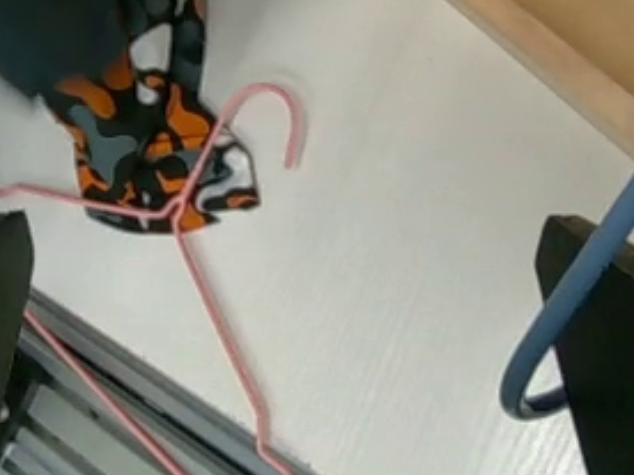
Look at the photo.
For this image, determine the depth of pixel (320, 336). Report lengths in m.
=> roughly 0.521 m
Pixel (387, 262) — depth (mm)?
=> roughly 511 mm
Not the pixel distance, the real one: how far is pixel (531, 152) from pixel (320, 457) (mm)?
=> roughly 201 mm
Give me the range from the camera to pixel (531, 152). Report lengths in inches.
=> roughly 19.1 in
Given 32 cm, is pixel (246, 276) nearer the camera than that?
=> no
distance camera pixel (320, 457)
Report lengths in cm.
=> roughly 51.2 cm
